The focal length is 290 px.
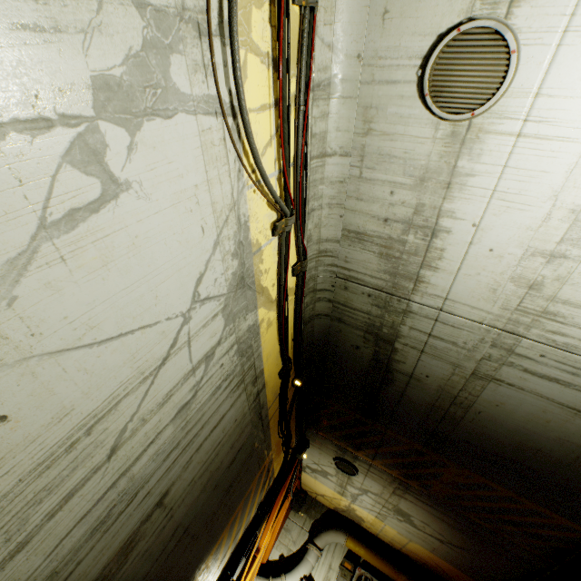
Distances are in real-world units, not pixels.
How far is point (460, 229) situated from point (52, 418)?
4.44m

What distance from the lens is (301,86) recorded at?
3004 millimetres

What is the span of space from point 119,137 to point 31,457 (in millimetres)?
2047

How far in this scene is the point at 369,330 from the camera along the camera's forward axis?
5.51 m

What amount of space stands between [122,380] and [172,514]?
8.11 ft

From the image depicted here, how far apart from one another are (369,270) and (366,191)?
1.28m

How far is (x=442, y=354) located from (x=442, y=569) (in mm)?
10281

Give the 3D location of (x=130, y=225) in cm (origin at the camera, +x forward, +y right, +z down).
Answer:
(191, -105, -43)

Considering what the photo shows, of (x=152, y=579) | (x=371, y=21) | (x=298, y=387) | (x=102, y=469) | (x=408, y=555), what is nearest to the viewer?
(x=102, y=469)

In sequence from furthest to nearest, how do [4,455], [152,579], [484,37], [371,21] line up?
[152,579] → [371,21] → [484,37] → [4,455]

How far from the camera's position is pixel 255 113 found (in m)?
2.61

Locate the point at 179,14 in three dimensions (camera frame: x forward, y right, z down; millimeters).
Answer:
(1752, -671, -1667)

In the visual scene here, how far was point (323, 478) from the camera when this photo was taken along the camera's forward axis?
1090cm

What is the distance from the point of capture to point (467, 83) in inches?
114

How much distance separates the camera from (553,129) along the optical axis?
110 inches

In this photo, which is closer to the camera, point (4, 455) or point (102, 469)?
point (4, 455)

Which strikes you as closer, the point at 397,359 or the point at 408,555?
the point at 397,359

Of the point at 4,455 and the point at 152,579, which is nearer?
the point at 4,455

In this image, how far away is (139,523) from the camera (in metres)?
3.06

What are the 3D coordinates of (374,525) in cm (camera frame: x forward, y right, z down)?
(1091, 315, 882)

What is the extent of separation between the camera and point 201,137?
86.0 inches

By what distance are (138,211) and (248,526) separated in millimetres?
7931

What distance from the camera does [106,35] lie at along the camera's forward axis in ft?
4.83
